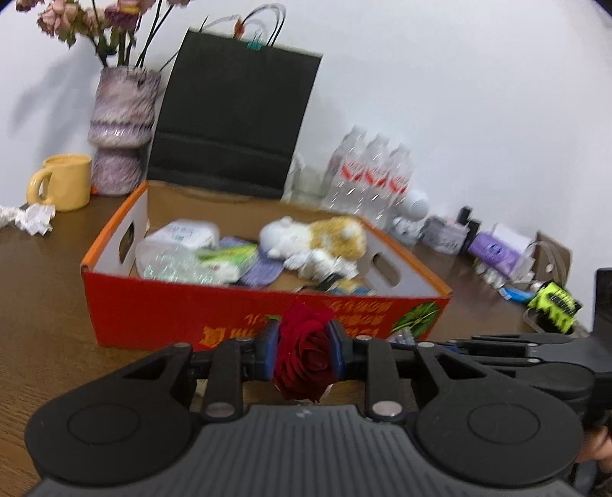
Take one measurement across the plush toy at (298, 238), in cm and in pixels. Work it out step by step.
Actual span ≈ 13.2 cm
Edges: (259, 238), (365, 238)
Span in the image = 365 - 259 = 106 px
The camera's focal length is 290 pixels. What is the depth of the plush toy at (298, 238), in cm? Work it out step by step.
Depth = focal length · actual span / span in the image = 290 · 13.2 / 106 = 36.1 cm
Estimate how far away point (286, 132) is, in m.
0.464
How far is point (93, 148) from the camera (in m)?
0.468
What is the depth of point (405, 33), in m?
0.505
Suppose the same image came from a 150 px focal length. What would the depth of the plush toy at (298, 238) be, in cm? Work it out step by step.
Depth = focal length · actual span / span in the image = 150 · 13.2 / 106 = 18.7 cm
